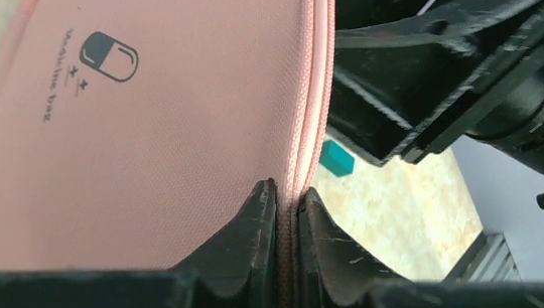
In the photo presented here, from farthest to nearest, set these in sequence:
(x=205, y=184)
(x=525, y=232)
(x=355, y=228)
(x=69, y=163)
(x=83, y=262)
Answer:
(x=525, y=232) > (x=355, y=228) > (x=69, y=163) > (x=83, y=262) > (x=205, y=184)

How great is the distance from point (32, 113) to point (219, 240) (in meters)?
0.200

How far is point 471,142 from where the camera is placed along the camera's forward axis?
2.883 ft

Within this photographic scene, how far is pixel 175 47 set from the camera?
0.193m

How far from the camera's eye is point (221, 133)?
16.4 cm

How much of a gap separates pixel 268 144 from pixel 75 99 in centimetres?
12.9

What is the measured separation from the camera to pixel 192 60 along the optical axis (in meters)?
0.185

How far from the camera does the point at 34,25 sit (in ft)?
0.924

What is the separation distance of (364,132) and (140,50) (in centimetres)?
11.2

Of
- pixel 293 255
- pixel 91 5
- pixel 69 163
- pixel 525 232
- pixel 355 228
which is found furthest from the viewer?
pixel 525 232

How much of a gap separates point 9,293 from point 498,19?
0.552ft

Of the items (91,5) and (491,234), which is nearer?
(91,5)

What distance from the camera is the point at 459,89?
0.171 meters

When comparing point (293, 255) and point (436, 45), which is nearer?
point (293, 255)

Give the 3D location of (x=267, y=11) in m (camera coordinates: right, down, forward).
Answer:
(-0.002, -0.056, 0.169)

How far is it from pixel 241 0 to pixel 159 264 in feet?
0.358

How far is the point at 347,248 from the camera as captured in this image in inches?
3.58

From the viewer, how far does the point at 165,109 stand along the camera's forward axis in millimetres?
185

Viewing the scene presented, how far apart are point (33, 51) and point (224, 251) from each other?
0.242 meters

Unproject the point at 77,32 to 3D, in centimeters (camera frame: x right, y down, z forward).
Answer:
(-11.0, -6.9, 24.7)

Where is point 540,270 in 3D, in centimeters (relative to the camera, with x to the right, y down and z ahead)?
(54.6, 23.7, 86.8)

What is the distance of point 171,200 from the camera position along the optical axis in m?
0.168

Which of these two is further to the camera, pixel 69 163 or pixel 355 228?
pixel 355 228
